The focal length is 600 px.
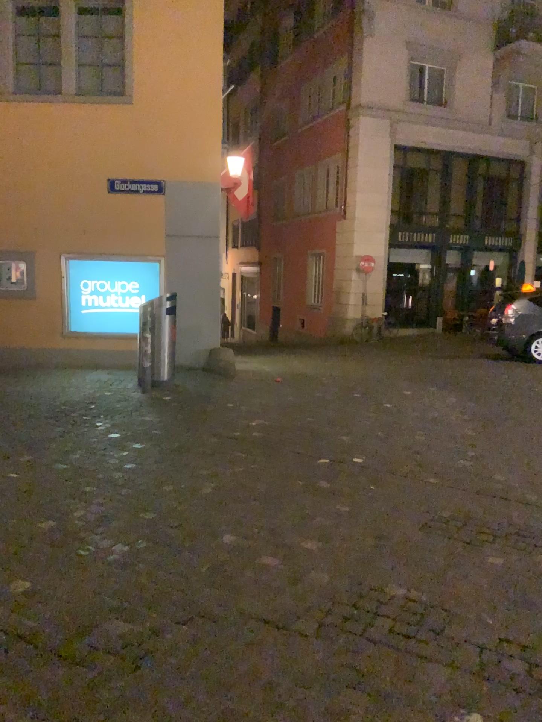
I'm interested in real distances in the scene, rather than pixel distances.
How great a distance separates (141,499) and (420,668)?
221cm

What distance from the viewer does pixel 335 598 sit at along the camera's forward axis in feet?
9.10

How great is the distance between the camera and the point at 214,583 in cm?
290

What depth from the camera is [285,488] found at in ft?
13.8

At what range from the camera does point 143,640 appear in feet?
8.06

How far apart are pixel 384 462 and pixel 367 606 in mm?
2109

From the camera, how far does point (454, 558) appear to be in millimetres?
3162

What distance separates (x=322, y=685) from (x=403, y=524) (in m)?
1.53

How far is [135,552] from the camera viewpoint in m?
3.21

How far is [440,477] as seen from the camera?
442 centimetres

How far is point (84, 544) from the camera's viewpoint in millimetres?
3293

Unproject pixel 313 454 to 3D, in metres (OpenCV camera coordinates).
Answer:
(0.36, 0.84, 4.97)

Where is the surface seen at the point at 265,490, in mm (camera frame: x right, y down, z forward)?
(-31, 952, 4145)

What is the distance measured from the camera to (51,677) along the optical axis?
88.0 inches

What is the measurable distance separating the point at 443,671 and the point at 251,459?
271cm

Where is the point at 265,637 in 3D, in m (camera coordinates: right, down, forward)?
(-0.02, 1.18, 2.48)
